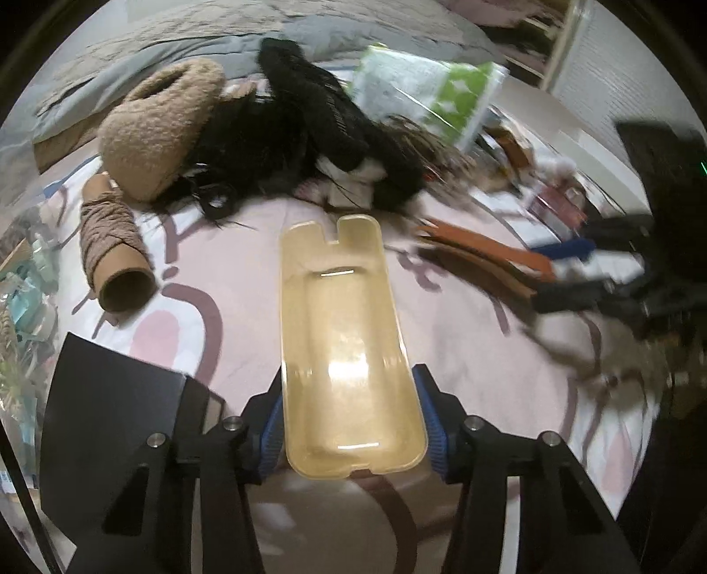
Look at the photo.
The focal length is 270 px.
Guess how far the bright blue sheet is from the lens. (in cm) can't see any bright blue sheet
